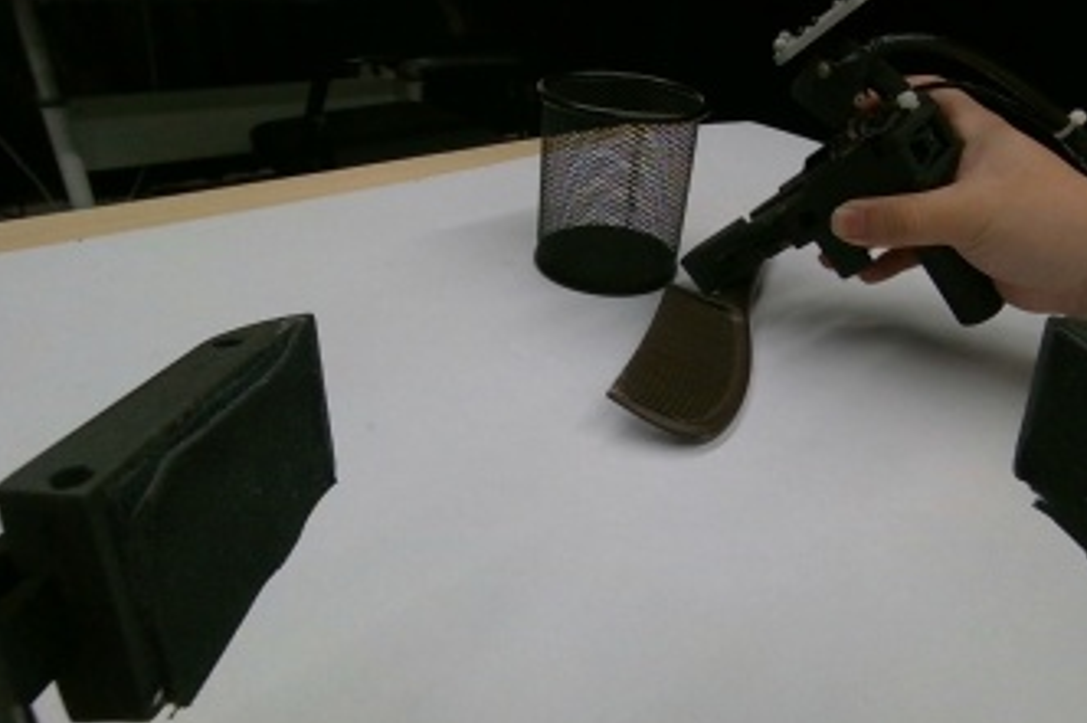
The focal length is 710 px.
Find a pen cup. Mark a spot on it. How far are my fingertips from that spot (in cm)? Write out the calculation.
Where the fingertips would meet: at (691, 353), depth: about 11.2 cm
Pen cup: at (620, 119), depth: about 33.1 cm
Forward = object depth - fingertip depth = 33.1 - 11.2 = 21.9 cm
Right of the fingertips: about -1.4 cm
Down from the fingertips: about -10.5 cm
Total distance = sqrt(forward^2 + right^2 + down^2) = sqrt(21.9^2 + (-1.4)^2 + (-10.5)^2) = 24.3 cm
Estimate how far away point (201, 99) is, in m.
1.554
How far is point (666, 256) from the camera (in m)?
0.391
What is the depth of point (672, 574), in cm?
22.9
